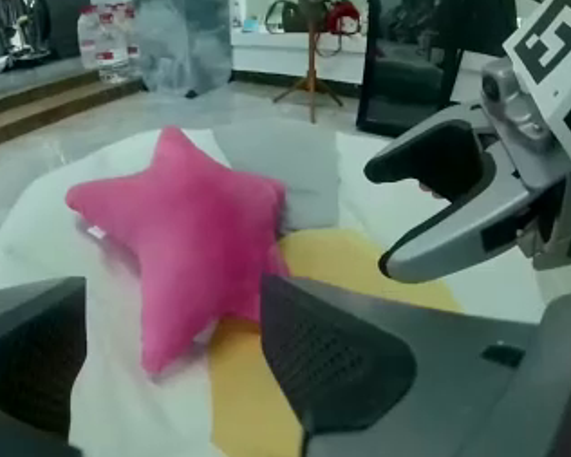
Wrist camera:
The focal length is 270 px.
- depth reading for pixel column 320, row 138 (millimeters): 646
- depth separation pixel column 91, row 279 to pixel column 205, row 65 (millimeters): 1289
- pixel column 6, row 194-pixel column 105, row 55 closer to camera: pixel column 6, row 194
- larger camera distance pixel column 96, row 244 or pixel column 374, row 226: pixel column 374, row 226
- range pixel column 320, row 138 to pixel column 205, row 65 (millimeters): 1442
